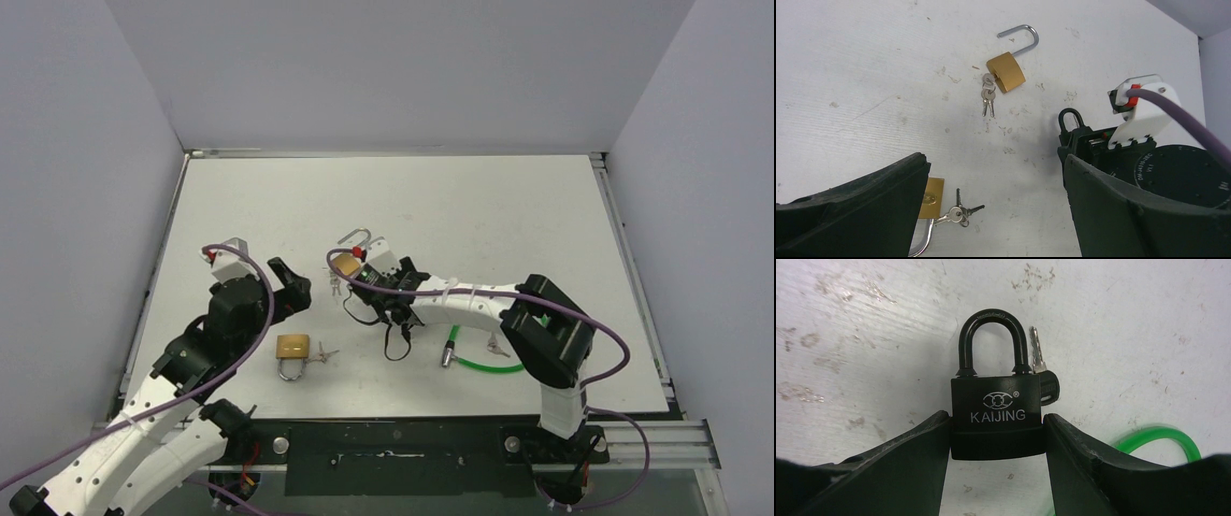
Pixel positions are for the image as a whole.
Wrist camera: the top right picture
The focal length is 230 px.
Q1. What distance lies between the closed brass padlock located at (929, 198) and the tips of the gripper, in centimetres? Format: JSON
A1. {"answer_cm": 17.7}

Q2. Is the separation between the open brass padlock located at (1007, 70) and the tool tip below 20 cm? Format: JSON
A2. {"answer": false}

